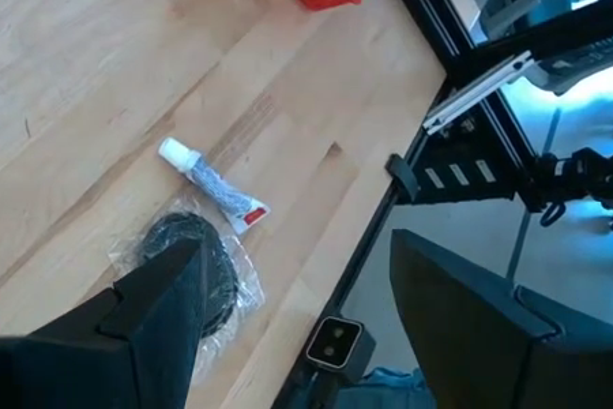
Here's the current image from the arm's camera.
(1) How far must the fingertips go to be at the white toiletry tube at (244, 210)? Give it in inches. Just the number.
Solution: 9.6
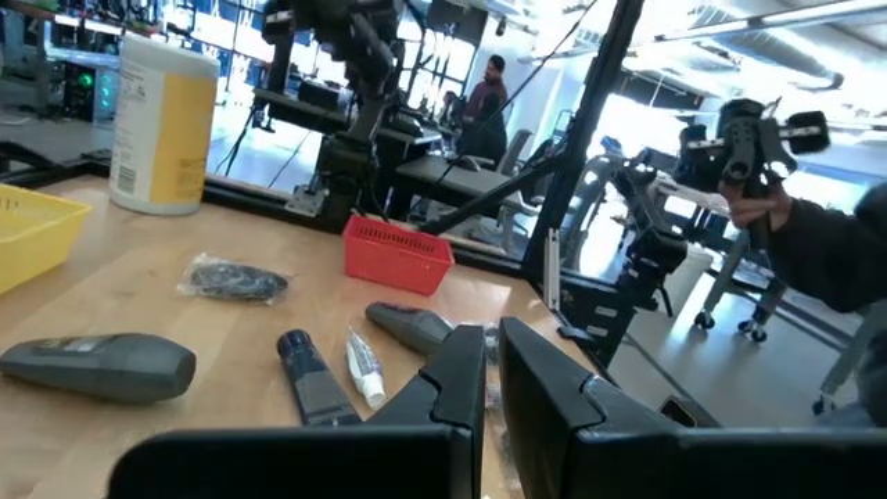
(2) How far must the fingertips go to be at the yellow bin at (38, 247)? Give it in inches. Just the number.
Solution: 17.3
